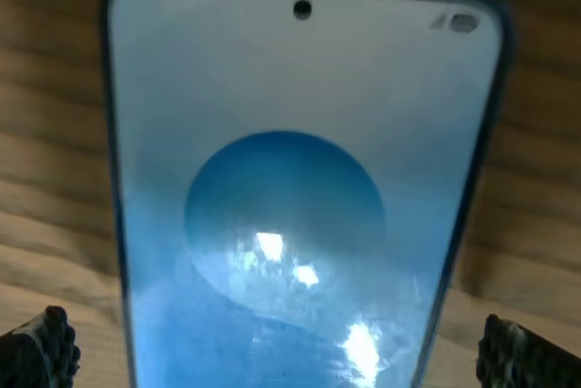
> What is the separation between the fingertips and the phone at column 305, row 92?
Something like 2.2 inches.
